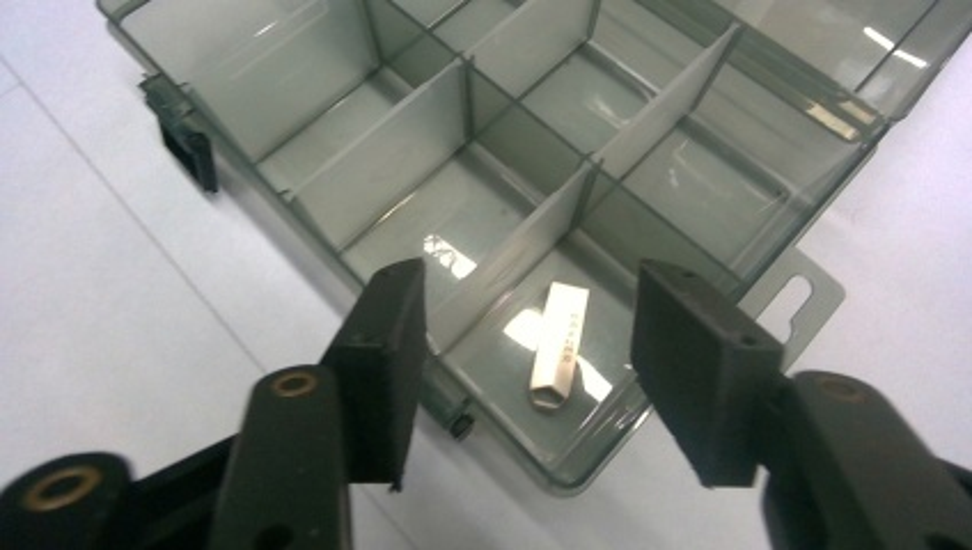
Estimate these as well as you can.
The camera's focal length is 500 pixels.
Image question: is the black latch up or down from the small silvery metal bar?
up
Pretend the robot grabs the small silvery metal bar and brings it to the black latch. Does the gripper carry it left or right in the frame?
left
